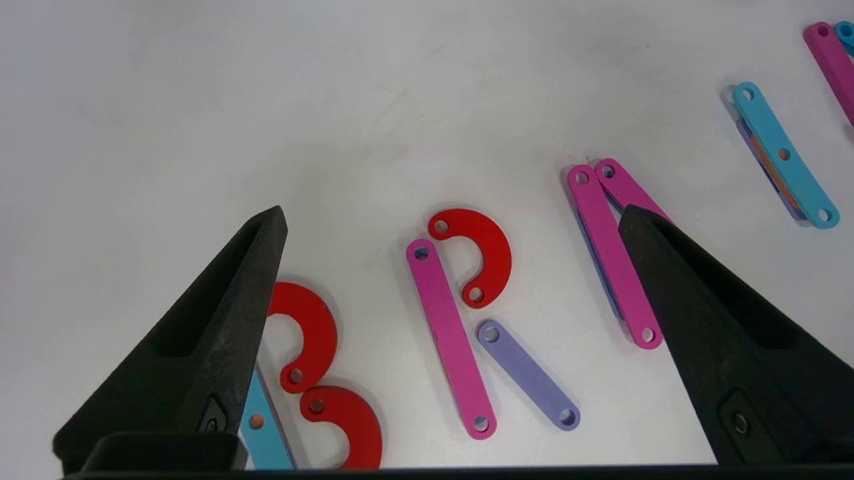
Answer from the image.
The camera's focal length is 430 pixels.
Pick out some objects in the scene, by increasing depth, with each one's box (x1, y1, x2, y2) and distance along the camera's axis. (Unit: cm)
light blue plastic bar: [241, 366, 296, 470], 25.4 cm
red curved plastic piece: [300, 385, 382, 469], 26.4 cm
red curved plastic piece: [268, 282, 337, 393], 27.1 cm
purple plastic bar: [406, 239, 497, 439], 27.1 cm
purple plastic bar: [476, 319, 580, 431], 27.9 cm
red curved plastic piece: [428, 209, 511, 309], 28.5 cm
purple plastic bar: [567, 165, 663, 349], 29.0 cm
purple plastic bar: [594, 158, 672, 223], 29.3 cm
light blue plastic bar: [733, 82, 839, 229], 30.1 cm

